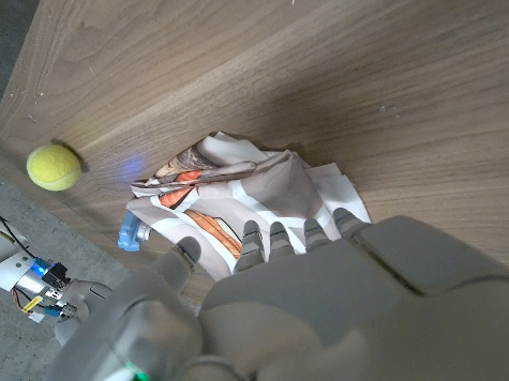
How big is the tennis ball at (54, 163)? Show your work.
Actual span ≈ 7.2 cm
Opposite edges: (54, 145), (54, 189)
Apparent span = 189 − 145 = 44 px
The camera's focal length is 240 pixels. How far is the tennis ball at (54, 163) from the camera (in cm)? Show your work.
Depth = focal length × actual span ÷ apparent span = 240 × 7.2 ÷ 44 = 39.3 cm
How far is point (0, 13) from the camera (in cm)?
95.2
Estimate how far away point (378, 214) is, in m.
0.229
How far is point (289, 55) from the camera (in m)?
0.161
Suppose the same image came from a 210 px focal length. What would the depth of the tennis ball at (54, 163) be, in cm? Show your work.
Depth = focal length × actual span ÷ apparent span = 210 × 7.2 ÷ 44 = 34.4 cm
